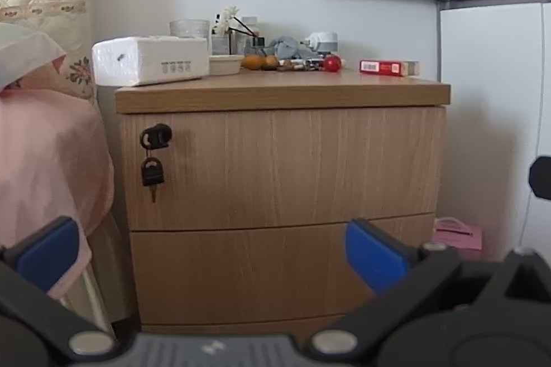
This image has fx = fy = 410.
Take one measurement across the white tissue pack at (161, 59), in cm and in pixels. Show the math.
Physical size ≈ 16.4 cm
Opposite edges: (93, 63), (209, 57)
Size in pixels = √((209 − 93)² + (63 − 57)²) = 116 px
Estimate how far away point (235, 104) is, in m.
0.458
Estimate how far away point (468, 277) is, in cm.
7.8
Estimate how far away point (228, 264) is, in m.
0.500
